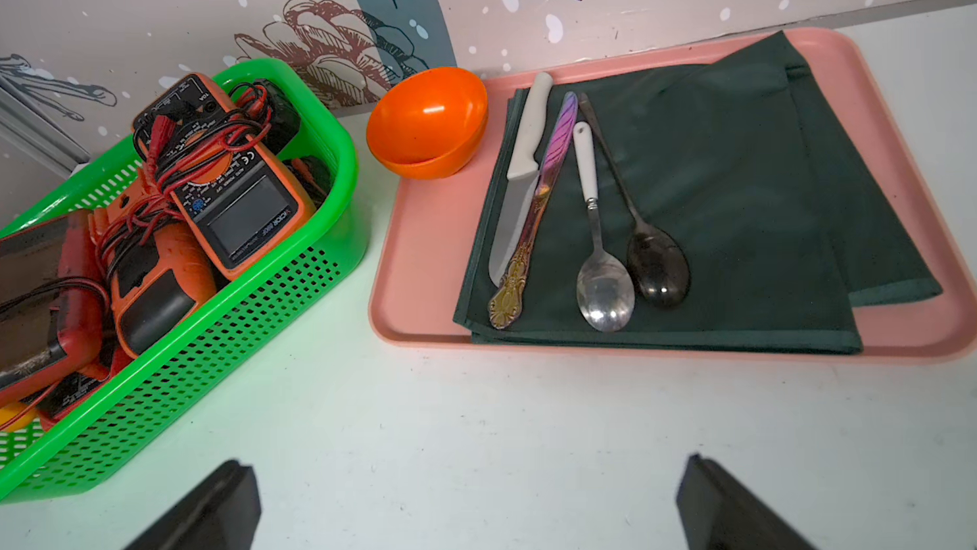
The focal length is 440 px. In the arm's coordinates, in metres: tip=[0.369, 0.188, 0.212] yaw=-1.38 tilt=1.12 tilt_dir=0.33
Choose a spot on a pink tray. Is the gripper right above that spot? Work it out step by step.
Pink tray: pixel (430, 260)
Where the gripper would land: (559, 543)
Offset right in the image ≈ -0.085 m
Offset up in the image ≈ 0.186 m
Image right, in the arm's axes = (cos(yaw), sin(yaw)) = (cos(-1.38), sin(-1.38)) = (0.190, -0.982)
Image up, in the arm's axes = (-sin(yaw), cos(yaw)) = (0.982, 0.190)
Move = offset right × image right + offset up × image up = -0.085 × (0.190, -0.982) + 0.186 × (0.982, 0.190) = (0.167, 0.119) m
Goal = tip + move = (0.369, 0.188) + (0.167, 0.119) = (0.536, 0.307) m
Length of the move = √(0.167² + 0.119²) = 0.205 m
Lined up (within 0.02 m)? 0.205 ≥ 0.02, so no
